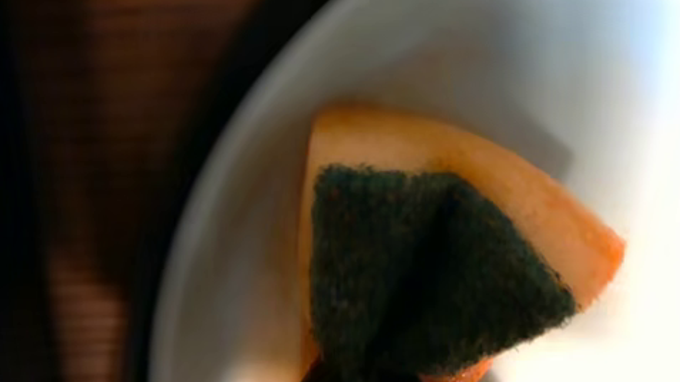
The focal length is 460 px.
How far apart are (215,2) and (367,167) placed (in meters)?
0.04

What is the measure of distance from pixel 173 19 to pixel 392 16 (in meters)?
0.04

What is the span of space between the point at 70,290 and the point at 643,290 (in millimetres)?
123

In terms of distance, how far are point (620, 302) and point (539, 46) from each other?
0.06 meters

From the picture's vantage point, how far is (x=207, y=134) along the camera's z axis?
0.292 ft

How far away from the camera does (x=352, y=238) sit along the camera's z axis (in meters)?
0.08

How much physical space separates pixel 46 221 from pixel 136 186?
0.064 ft

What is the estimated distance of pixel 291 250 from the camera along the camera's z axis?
0.301 ft

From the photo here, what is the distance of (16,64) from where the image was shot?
0.09 metres

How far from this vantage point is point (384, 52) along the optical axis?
86mm

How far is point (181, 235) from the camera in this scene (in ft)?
0.30

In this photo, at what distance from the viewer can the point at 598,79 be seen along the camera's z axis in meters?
0.09

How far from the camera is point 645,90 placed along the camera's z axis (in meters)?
0.09

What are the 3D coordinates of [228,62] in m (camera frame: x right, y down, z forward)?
(-0.021, -0.024, 0.088)

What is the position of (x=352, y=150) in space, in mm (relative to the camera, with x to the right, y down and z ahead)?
(2, -7, 85)

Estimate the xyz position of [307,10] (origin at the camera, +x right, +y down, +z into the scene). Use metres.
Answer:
(-0.006, -0.033, 0.086)

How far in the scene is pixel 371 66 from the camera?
0.285 ft
